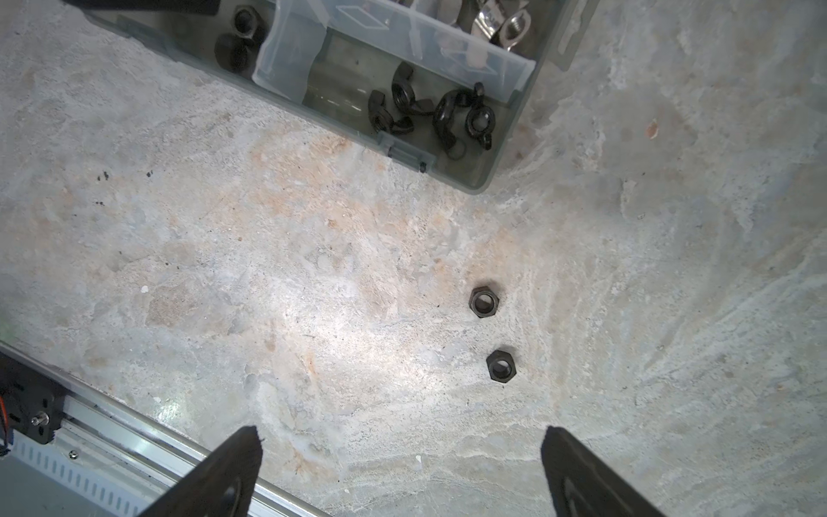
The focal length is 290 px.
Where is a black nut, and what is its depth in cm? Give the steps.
Location: (501, 361)
Edges: (497, 350), (505, 382)
Span in the image = √((505 - 497)² + (382 - 350)²) = 33 px
Physical span ≈ 2.5 cm
Depth = focal length · physical span / span in the image = 290 · 2.5 / 33 = 22.0 cm
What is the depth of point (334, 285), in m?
0.25
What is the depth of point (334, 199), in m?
0.24
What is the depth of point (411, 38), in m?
0.18
